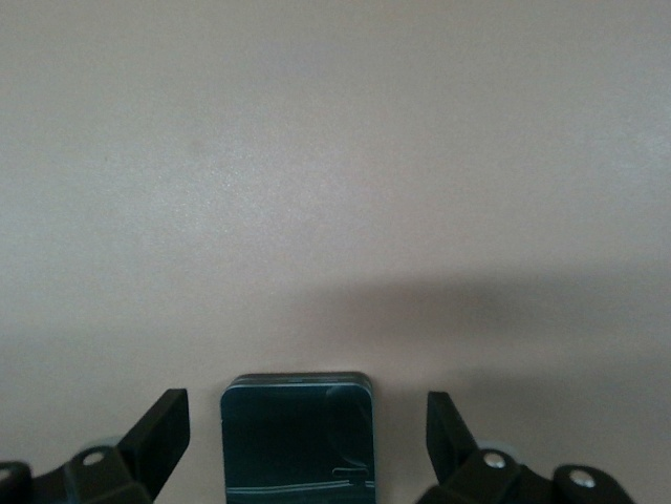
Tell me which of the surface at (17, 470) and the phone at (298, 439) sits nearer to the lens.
The surface at (17, 470)
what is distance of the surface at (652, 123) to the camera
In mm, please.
188 mm
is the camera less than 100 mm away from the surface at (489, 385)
No
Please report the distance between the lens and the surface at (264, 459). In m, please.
0.190 m
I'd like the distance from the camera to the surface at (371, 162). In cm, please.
19.8 cm
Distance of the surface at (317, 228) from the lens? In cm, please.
20.0 cm
